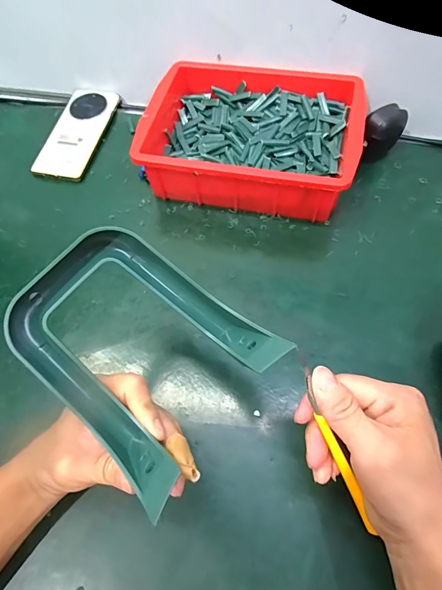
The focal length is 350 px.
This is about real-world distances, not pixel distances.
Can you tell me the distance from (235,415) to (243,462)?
0.040 m

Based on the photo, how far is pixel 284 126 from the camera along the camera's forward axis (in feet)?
1.462

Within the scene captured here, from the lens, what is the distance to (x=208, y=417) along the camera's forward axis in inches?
12.92

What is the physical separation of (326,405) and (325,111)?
0.377 metres

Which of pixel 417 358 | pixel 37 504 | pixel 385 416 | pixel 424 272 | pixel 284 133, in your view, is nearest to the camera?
pixel 385 416

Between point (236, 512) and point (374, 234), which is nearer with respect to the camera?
point (236, 512)

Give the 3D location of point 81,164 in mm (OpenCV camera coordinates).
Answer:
(-192, -179, 482)

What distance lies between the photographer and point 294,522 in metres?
0.284

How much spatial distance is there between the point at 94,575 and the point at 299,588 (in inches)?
6.37

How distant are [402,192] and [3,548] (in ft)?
1.716

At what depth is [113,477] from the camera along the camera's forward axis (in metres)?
0.235

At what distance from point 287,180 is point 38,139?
14.54 inches

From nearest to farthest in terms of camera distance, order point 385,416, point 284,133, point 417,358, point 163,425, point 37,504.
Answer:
point 385,416, point 163,425, point 37,504, point 417,358, point 284,133

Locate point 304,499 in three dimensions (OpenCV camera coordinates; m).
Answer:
(0.069, 0.170, 0.292)

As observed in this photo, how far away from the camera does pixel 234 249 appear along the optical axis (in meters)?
0.412

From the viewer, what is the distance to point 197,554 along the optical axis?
0.277 meters

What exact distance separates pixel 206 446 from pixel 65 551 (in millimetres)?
140

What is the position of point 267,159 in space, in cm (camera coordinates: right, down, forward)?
(5.8, -16.9, 43.6)

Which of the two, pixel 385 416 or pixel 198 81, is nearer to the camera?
pixel 385 416

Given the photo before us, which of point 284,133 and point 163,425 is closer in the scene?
point 163,425

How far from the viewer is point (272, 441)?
317 mm

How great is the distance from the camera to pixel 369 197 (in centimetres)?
42.8

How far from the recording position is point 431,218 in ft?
1.343
